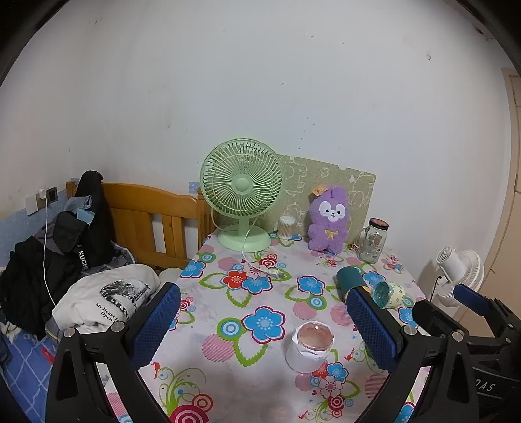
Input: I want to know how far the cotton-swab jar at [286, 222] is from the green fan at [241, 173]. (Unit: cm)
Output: 27.7 centimetres
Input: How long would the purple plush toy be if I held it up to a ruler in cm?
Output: 21.3 centimetres
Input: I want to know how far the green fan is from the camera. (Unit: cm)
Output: 47.0 centimetres
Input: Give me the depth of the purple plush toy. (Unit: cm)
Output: 62.7 centimetres
